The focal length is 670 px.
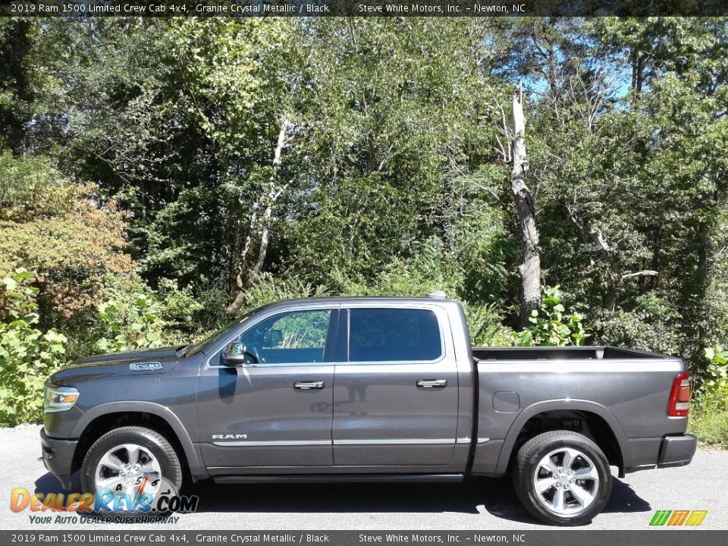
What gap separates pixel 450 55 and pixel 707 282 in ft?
30.1

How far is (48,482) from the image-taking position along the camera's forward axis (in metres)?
6.27

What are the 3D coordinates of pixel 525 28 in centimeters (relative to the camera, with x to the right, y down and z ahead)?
(637, -963, 2636)

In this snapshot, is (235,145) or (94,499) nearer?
(94,499)

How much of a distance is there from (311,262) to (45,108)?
7614 millimetres

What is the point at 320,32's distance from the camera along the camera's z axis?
1861cm

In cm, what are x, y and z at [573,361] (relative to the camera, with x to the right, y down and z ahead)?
(170, 71, 541)

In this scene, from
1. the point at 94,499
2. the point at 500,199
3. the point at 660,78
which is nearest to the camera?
the point at 94,499

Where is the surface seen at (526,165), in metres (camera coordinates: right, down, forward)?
(4.46, -2.94, 18.38)

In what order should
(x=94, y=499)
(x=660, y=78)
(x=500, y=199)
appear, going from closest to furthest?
(x=94, y=499) → (x=660, y=78) → (x=500, y=199)

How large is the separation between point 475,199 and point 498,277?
2.33 m

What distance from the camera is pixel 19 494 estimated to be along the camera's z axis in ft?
19.5

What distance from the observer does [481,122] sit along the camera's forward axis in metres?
18.8

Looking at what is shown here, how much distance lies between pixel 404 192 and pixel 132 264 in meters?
7.37

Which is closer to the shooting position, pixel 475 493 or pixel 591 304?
pixel 475 493

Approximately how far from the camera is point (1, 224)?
12.5m

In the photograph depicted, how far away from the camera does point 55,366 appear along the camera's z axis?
10.2 m

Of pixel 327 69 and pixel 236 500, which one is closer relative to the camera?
pixel 236 500

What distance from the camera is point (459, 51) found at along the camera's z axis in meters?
19.1

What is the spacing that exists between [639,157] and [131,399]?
544 inches

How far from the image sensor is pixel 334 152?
17766 mm

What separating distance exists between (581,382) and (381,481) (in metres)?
1.77

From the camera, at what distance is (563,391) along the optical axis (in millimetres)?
5305
